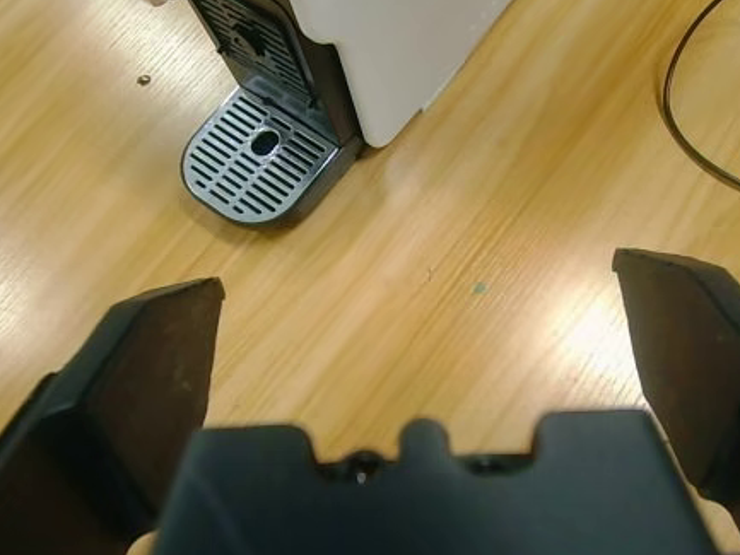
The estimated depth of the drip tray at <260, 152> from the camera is 0.329 m.
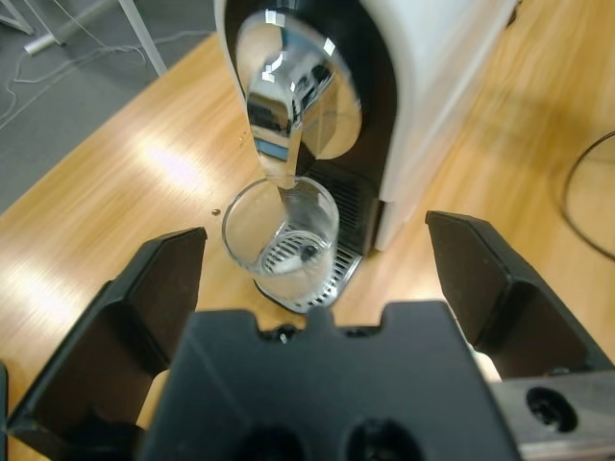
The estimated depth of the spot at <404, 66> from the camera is 0.103 m.
